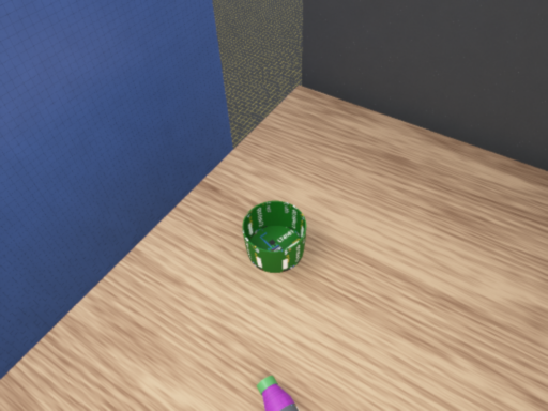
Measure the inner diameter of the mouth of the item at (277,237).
0.110m
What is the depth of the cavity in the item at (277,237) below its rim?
0.070m
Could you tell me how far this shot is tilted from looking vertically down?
40 degrees
